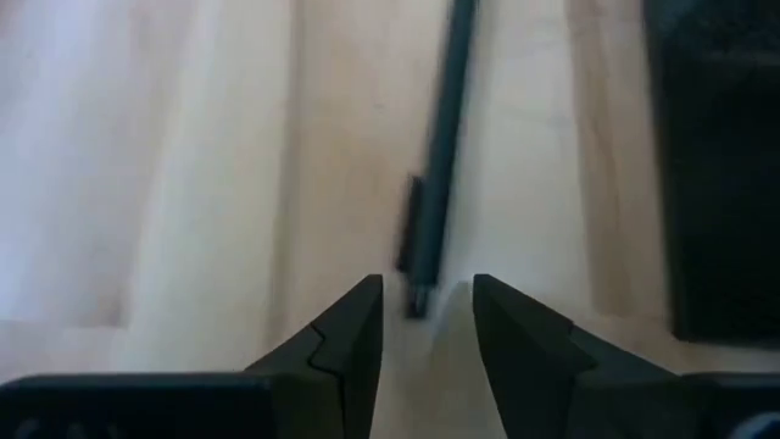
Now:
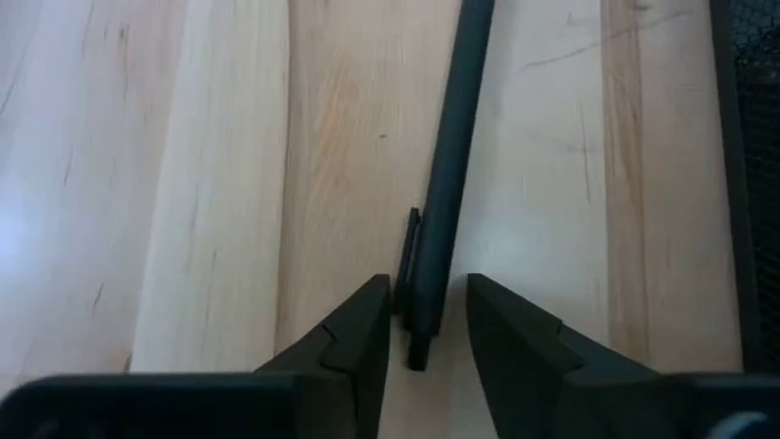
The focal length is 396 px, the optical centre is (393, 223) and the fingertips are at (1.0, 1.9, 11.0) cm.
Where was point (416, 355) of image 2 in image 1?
[413, 304]
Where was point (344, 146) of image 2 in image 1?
[342, 117]
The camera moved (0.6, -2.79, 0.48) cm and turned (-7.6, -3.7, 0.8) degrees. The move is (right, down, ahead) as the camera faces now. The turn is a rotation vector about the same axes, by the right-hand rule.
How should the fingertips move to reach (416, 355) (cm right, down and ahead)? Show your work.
Match in image 1: (413, 304)
Lens distortion: small
With the camera's turn undone = (413, 304) rotated by (7.6, 3.7, -0.8) degrees = (439, 250)
Shift in y = 250 − 355 = -105 px
Pixels from centre = 250 − 223 = 27 px
Depth = (focal length × move down − pixels from centre × move ahead) / shift = (396 × (-2.79) − 27 × 0.48) / (-105) = (-1104.84 − 12.96) / (-105) = -1117.8 / (-105) = 10.6 cm
Right of the camera = (x − centre x) × depth / focal length = (416 − 393) × 10.6 / 396 = 0.6 cm
Down from the camera = (y − centre y) × depth / focal length = (355 − 223) × 10.6 / 396 = 3.5 cm
From the fingertips = (right, down, depth) − fingertips = (0.6, 3.5, 10.6) − (1.0, 1.9, 11.0) = (-0.4, 1.6, -0.4) cm
Is that point where the fingertips would close? maybe
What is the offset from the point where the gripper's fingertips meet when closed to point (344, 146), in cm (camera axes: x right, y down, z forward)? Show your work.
Match in image 1: (342, 117)
Lens distortion: small
With the camera's turn undone = (342, 117) rotated by (7.6, 3.7, -0.8) degrees = (364, 60)
Shift in y = 60 − 146 = -86 px
Pixels from centre = 60 − 223 = -163 px
Depth = (focal length × move down − pixels from centre × move ahead) / shift = (396 × (-2.79) − (-163) × 0.48) / (-86) = (-1104.84 − (-78.24)) / (-86) = -1026.6 / (-86) = 11.9 cm
Right of the camera = (x − centre x) × depth / focal length = (344 − 393) × 11.9 / 396 = -1.5 cm
Down from the camera = (y − centre y) × depth / focal length = (146 − 223) × 11.9 / 396 = -2.3 cm
From the fingertips = (right, down, depth) − fingertips = (-1.5, -2.3, 11.9) − (1.0, 1.9, 11.0) = (-2.5, -4.2, 0.9) cm
Is that point where the fingertips would close? no
